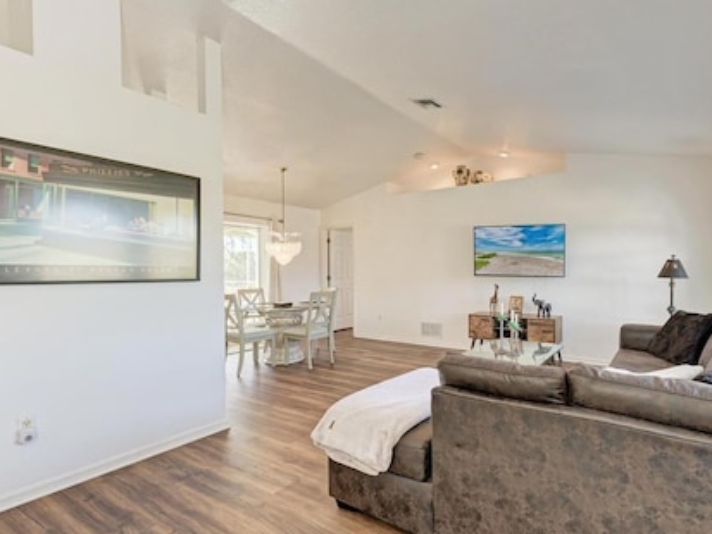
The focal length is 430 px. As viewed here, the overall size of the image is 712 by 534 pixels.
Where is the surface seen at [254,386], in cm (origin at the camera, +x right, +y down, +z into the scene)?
(-100, 127, 482)

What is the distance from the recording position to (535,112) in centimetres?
383

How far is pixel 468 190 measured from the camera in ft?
20.8

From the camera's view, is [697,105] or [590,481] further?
[697,105]

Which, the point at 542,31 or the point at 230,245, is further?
the point at 230,245

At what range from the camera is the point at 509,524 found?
1.64 metres

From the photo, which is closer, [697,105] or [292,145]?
[697,105]

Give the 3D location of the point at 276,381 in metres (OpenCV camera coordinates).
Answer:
(-0.80, 1.27, 4.98)

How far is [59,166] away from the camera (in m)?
2.83

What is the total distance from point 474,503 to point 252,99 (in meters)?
4.07

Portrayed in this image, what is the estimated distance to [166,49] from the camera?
3726 millimetres

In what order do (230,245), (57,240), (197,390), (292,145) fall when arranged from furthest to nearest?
1. (230,245)
2. (292,145)
3. (197,390)
4. (57,240)

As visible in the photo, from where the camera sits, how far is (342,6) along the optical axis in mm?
2630

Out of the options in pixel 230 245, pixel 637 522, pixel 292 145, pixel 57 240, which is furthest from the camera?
pixel 230 245

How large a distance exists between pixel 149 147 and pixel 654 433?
3344 mm

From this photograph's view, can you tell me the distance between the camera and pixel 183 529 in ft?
7.57

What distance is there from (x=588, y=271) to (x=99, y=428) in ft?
17.1

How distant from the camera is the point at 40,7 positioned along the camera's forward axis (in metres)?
2.79

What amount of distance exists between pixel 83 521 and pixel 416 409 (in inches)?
70.4

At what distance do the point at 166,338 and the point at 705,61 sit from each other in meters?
3.99

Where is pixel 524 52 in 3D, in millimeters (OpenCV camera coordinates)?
(1125, -1408, 2649)

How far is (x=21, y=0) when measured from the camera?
2.94 meters

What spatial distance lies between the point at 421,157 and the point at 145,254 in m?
4.28
